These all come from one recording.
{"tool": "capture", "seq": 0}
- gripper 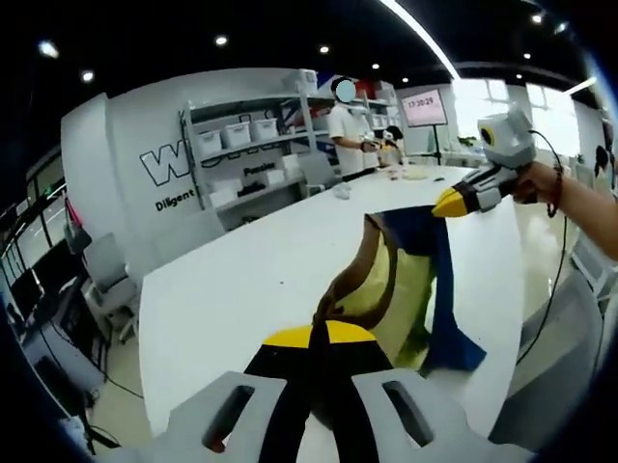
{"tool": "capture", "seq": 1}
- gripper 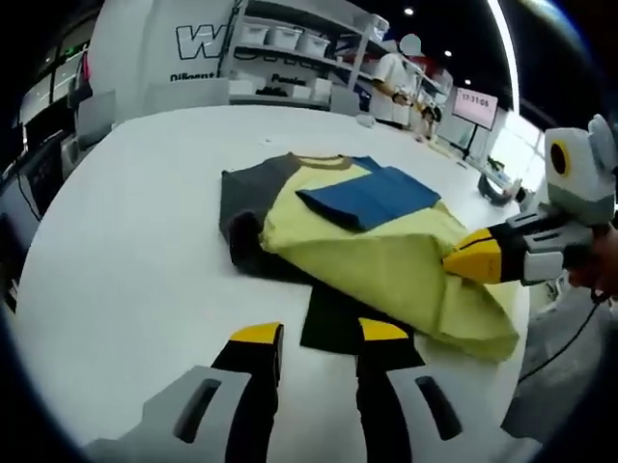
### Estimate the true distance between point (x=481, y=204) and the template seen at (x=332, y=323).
0.671 metres

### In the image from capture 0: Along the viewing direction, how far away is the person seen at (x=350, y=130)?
1.564 metres

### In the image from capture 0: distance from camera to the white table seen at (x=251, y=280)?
0.582 metres

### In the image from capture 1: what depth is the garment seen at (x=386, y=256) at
0.141 metres

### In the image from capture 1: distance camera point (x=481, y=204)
0.504 metres

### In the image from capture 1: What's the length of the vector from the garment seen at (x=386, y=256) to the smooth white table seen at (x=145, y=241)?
0.215 metres

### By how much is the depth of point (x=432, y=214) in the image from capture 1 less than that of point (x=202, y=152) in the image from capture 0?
1.448 metres

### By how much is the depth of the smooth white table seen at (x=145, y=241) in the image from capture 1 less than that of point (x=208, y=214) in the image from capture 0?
0.902 metres

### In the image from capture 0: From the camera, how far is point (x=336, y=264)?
0.581 metres

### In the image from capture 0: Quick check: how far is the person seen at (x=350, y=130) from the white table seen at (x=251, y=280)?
1.481 metres

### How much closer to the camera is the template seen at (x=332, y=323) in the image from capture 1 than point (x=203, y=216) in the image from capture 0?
0.895 metres

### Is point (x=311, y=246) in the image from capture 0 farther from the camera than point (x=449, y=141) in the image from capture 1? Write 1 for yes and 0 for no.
0

